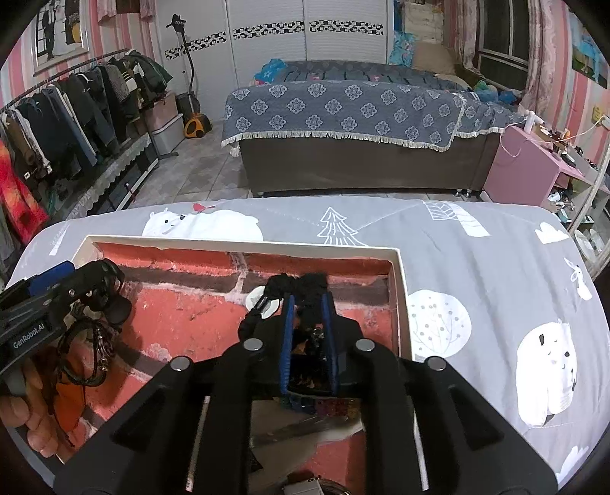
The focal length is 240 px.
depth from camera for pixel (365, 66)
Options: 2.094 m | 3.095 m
2.094 m
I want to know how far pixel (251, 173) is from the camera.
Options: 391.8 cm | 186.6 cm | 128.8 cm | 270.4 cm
128.8 cm
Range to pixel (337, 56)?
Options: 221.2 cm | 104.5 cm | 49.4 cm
221.2 cm
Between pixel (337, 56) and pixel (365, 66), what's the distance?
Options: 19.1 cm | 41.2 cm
41.2 cm
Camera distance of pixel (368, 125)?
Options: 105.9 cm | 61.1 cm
105.9 cm
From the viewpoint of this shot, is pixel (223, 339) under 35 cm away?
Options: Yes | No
Yes
